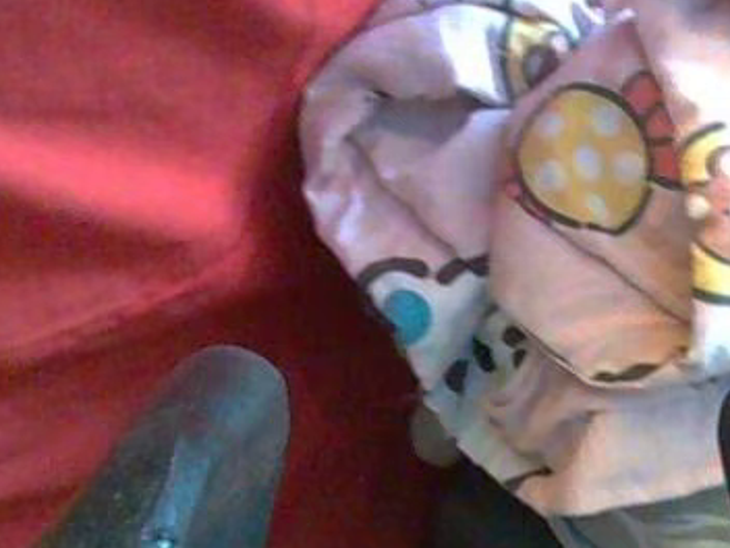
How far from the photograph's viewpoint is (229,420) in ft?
0.266

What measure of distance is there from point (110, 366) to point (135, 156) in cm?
10.8

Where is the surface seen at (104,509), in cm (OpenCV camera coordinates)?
(-2.1, 1.9, 6.8)

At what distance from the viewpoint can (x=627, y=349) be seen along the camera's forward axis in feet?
1.101

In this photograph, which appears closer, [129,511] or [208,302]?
[129,511]

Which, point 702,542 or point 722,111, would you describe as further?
point 702,542

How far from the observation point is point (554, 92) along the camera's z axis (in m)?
0.381

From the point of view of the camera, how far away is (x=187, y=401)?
84 millimetres

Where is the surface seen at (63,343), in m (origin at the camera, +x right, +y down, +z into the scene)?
(-0.122, 0.029, 0.349)

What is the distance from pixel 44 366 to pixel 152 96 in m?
0.122

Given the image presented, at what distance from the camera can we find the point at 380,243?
15.82 inches

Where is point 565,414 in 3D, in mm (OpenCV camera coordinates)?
(90, 63, 367)

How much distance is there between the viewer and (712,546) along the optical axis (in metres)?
0.394

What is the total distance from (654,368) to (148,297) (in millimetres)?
216

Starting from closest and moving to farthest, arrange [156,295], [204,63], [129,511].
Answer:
[129,511] → [204,63] → [156,295]

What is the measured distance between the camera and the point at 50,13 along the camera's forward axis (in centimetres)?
25.4

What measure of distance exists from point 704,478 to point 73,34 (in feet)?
1.002

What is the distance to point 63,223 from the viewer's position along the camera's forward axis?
30.8cm

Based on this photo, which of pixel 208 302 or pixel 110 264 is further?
pixel 208 302

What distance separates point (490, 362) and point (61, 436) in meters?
0.200

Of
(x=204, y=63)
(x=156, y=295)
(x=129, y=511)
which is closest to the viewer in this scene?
(x=129, y=511)

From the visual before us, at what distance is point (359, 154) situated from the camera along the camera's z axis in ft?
1.377

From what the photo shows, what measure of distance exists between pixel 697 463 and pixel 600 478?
0.150ft
